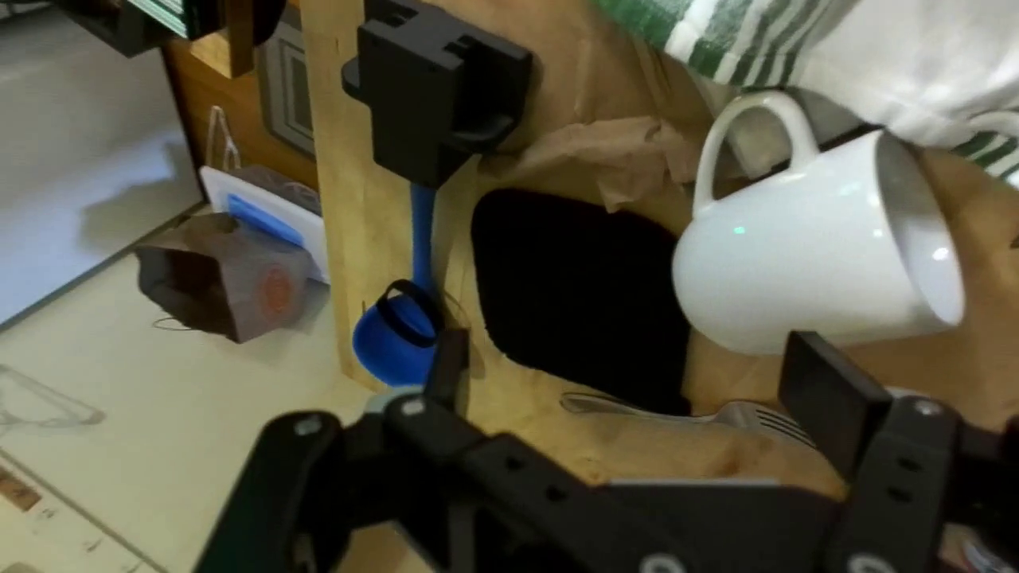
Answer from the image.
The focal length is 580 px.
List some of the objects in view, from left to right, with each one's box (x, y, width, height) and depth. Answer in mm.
brown paper bag: [135, 213, 176, 130], 1900 mm
brown paper: [434, 0, 278, 209], 307 mm
black cloth pad: [471, 189, 219, 226], 394 mm
metal fork: [560, 392, 256, 57], 398 mm
green striped cloth: [594, 0, 425, 187], 217 mm
white mug: [672, 92, 293, 262], 215 mm

